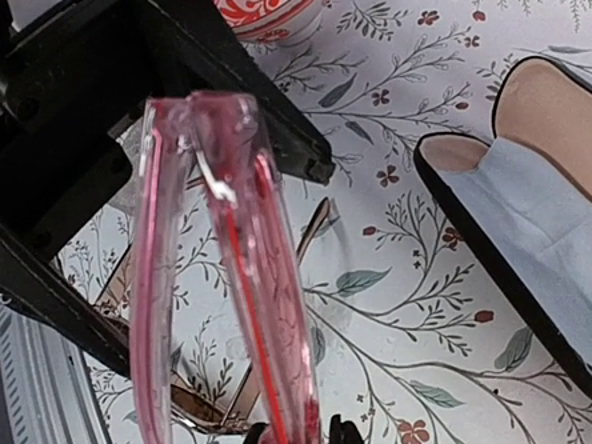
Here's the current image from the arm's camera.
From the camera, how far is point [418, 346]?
It's about 21.8 cm away.
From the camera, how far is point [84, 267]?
It's about 38.0 cm away.
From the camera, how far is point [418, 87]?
It's about 28.4 cm away.
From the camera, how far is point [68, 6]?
It's about 12.6 cm away.
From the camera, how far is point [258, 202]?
It's about 7.4 cm away.
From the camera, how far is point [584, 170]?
It's about 18.8 cm away.
